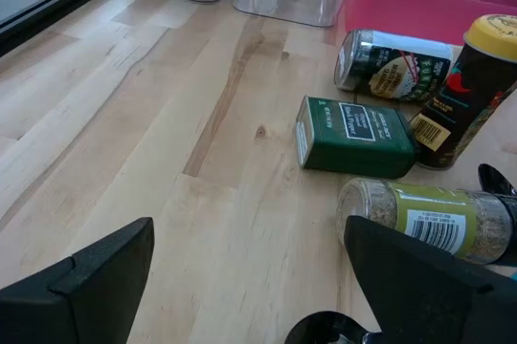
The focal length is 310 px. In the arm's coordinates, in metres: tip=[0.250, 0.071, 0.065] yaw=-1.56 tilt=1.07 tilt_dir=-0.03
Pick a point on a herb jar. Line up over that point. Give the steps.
Herb jar: pixel (431, 219)
Spot straight below the gripper: (230, 307)
Error right in the picture ≈ 0.108 m
Error up in the picture ≈ 0.037 m
Picture right, in the arm's axes = (cos(yaw), sin(yaw)) = (cos(-1.56), sin(-1.56)) = (0.011, -1.000)
Picture up, in the arm's axes = (-sin(yaw), cos(yaw)) = (1.000, 0.011)
Move = error right × picture right + error up × picture up = 0.108 × (0.011, -1.000) + 0.037 × (1.000, 0.011) = (0.038, -0.108) m
New position = tip + move = (0.250, 0.071) + (0.038, -0.108) = (0.288, -0.037) m
Length of the move = √(0.038² + (-0.108)²) = 0.114 m
Already lined up (within 0.02 m)? 0.114 ≥ 0.02, so no
